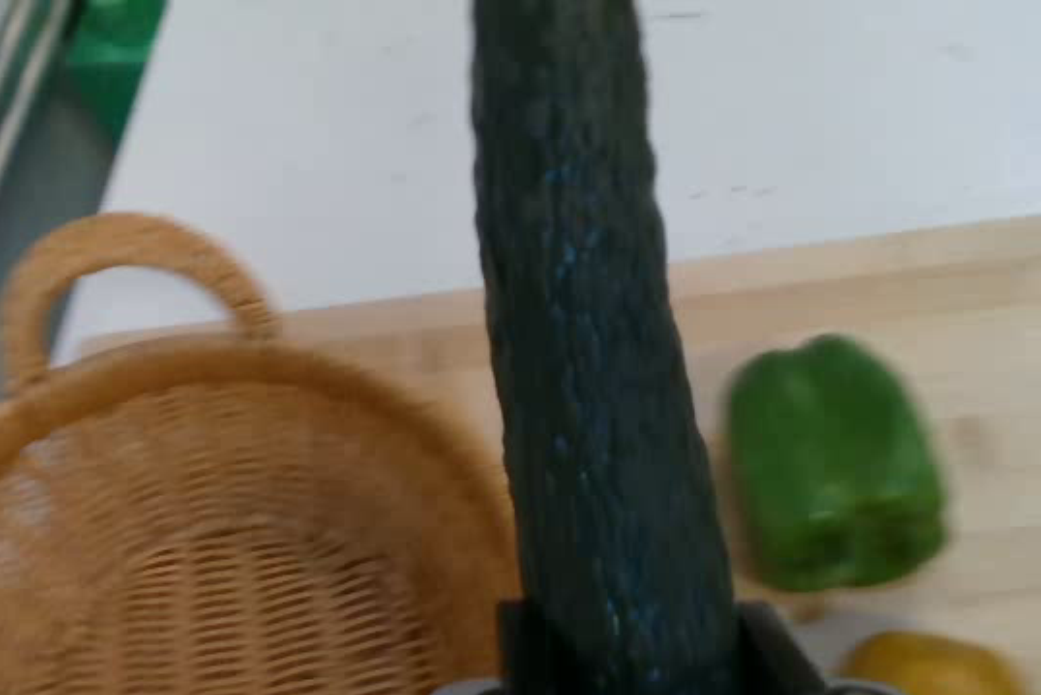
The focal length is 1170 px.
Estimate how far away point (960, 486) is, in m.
0.442
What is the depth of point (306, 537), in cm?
47.5
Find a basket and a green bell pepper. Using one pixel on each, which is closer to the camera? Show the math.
Basket: pixel (200, 546), depth ~ 47.8 cm
Green bell pepper: pixel (840, 492), depth ~ 38.2 cm
Compare the depths: 38.2 < 47.8
Answer: green bell pepper
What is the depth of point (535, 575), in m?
0.166
